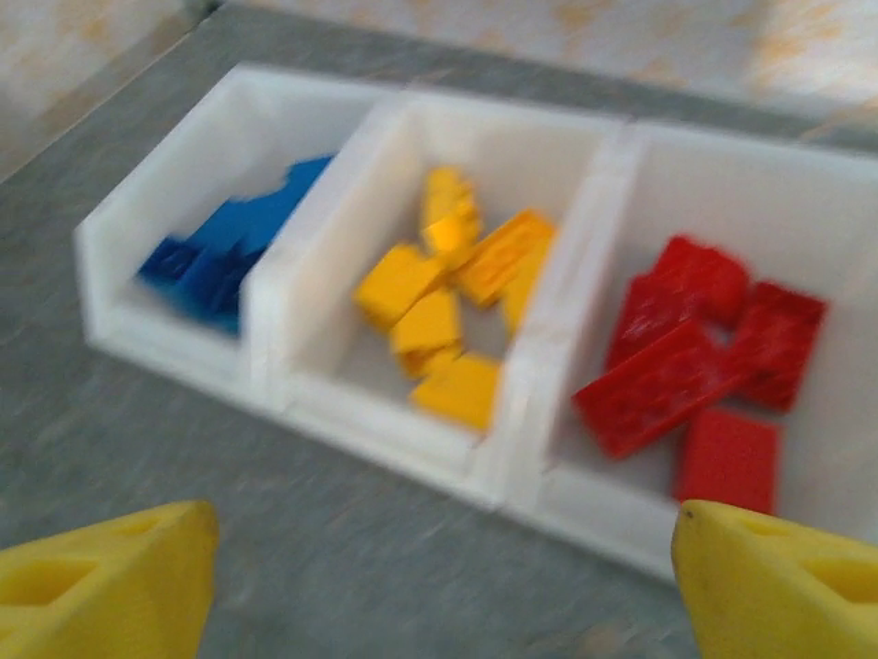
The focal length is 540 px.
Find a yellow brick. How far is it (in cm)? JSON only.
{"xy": [498, 254], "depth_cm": 30.2}
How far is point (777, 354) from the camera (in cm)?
23.8
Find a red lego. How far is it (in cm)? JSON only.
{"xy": [730, 456], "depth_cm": 20.8}
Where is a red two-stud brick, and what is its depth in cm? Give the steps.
Position in the image: (678, 376)
Edges: (593, 430), (720, 349)
Size in pixels = √((720 − 593)² + (430 − 349)²) = 151 px
Physical size ≈ 6.5 cm
Distance from the camera = focal length × physical size / size in pixels = 540 × 6.5 / 151 = 23.2 cm
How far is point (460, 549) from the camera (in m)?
0.237
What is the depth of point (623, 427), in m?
0.232
